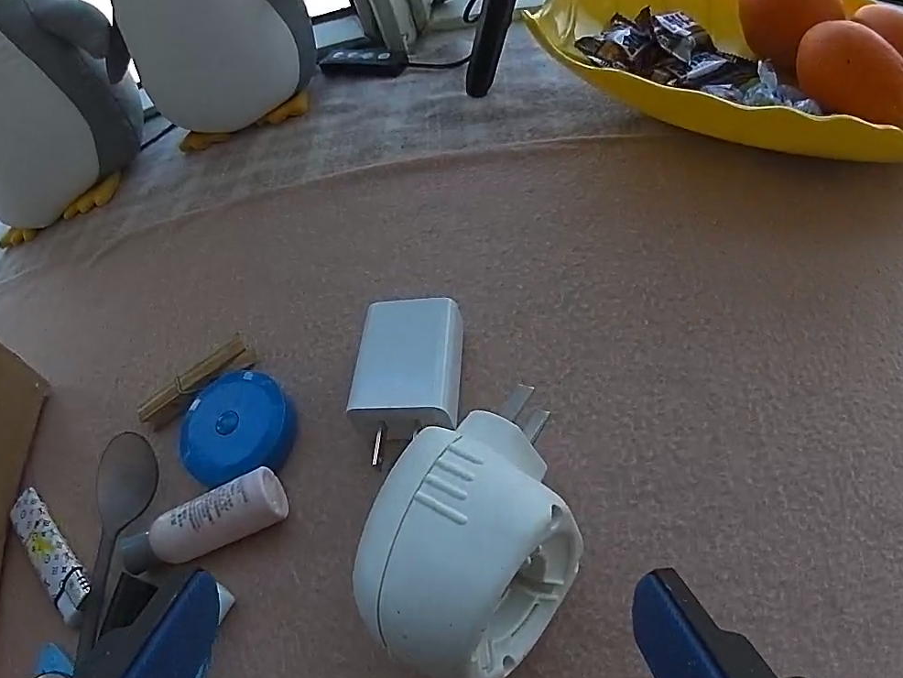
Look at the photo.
The physical length of the white charger at (407, 368) comes to roughly 5.1cm.
Of the two, the white charger at (407, 368) and the spoon, the one nearest the camera is the white charger.
The white charger at (407, 368) has a width of 3.6cm.
Measured in 3D, the distance from the spoon at (127, 475) to the white charger at (407, 368) is 13.4cm.
